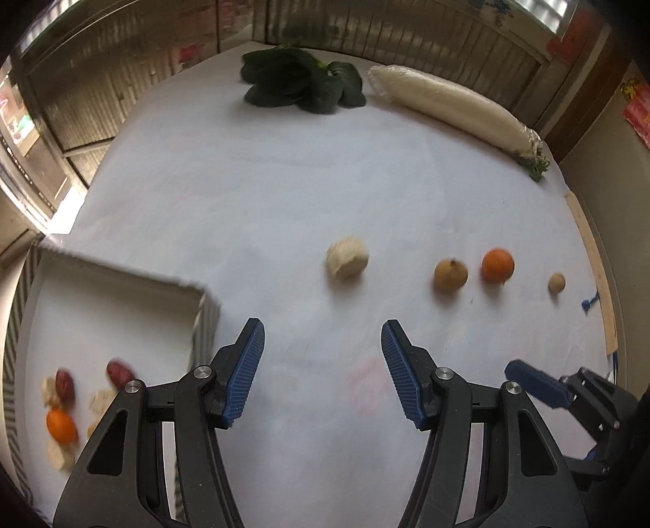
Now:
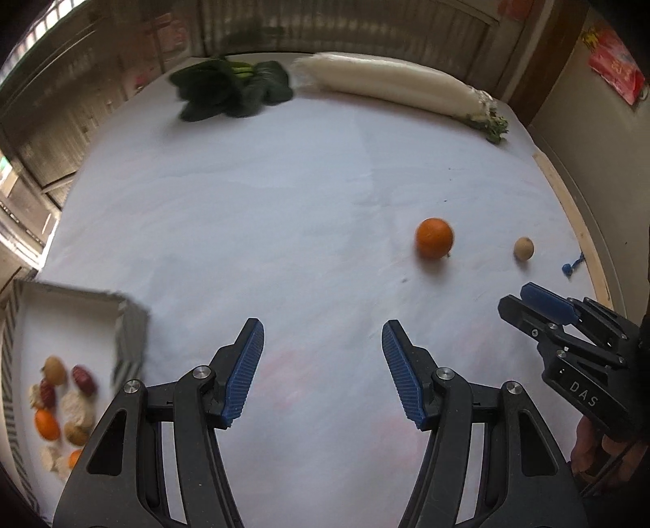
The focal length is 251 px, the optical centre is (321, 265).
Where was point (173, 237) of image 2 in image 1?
[248, 228]
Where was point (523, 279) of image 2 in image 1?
[553, 309]
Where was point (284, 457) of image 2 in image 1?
[358, 463]
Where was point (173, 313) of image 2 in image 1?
[249, 311]
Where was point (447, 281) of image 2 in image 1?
[502, 305]
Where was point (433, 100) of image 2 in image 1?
[490, 132]
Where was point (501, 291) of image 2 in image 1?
[536, 320]
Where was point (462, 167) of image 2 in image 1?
[512, 201]
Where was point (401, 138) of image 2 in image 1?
[464, 165]
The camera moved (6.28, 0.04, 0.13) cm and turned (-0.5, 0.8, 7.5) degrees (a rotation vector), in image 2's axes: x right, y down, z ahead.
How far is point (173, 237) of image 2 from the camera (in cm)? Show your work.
Same point in image 1: (248, 228)
Lens distortion: too large to triangulate
Depth by eye ~ 18.4 cm
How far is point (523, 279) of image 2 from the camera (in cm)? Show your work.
Same point in image 1: (553, 309)
Lens distortion: too large to triangulate
Depth by eye ~ 19.5 cm
